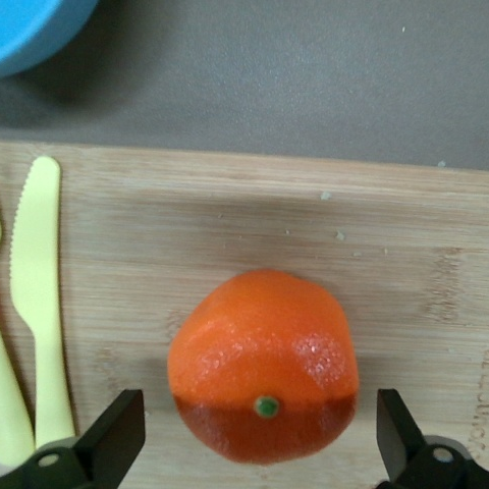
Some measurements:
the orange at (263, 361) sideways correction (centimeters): right: 0.3
